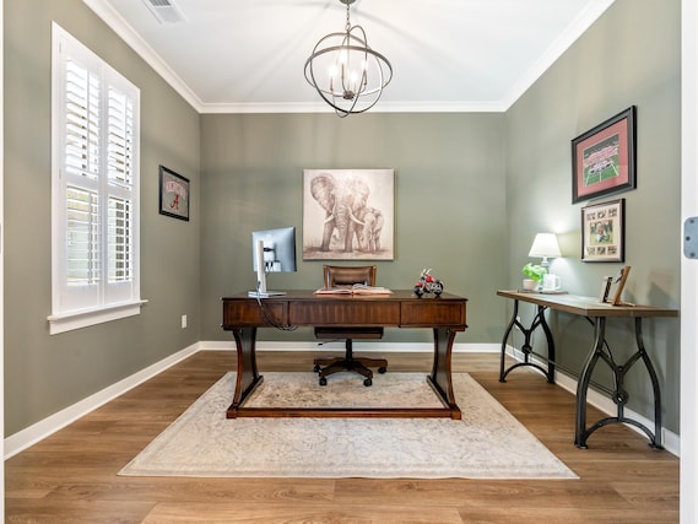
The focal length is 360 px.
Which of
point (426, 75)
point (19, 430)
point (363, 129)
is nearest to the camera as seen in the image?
point (19, 430)

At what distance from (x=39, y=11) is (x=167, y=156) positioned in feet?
4.72

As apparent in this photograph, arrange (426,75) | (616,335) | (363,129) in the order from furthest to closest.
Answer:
(363,129), (426,75), (616,335)

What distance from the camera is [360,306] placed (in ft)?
7.44

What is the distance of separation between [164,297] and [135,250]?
626mm

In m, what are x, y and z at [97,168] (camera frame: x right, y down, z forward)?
(-1.69, -0.63, 2.42)

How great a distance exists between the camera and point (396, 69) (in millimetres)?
3285

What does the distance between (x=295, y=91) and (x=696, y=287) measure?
3.71 m

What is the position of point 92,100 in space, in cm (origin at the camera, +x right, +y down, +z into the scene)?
(-168, -106, 236)

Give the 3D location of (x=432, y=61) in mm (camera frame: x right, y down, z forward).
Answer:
(738, -1766, 3158)

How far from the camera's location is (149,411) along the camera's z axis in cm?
236

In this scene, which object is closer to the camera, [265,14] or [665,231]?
[665,231]

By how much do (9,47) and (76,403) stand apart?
1.99 m

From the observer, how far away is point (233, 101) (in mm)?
3953

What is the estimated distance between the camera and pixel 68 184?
2174 mm

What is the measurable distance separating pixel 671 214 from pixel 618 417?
1121mm

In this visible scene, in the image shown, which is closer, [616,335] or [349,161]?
[616,335]

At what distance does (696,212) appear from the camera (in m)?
0.73

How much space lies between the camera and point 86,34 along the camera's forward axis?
7.66 ft

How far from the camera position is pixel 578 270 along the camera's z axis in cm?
268

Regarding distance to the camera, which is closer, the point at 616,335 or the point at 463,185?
the point at 616,335

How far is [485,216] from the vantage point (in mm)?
3986

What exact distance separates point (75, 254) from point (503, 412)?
290 cm
